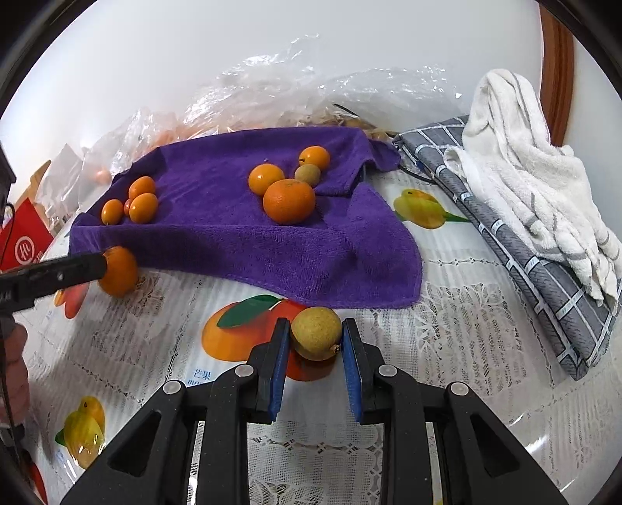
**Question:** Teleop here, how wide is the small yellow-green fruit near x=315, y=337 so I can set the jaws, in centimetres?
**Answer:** It measures about 2.4 centimetres.

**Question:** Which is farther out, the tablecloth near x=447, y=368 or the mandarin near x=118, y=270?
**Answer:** the mandarin

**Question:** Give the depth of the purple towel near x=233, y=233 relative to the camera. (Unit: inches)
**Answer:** Looks like 5.5 inches.

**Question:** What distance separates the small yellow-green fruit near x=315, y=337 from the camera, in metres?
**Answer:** The camera is 0.105 metres from the small yellow-green fruit near x=315, y=337.

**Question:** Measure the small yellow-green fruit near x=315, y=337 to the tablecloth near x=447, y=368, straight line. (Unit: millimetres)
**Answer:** Best guess: 78 millimetres.

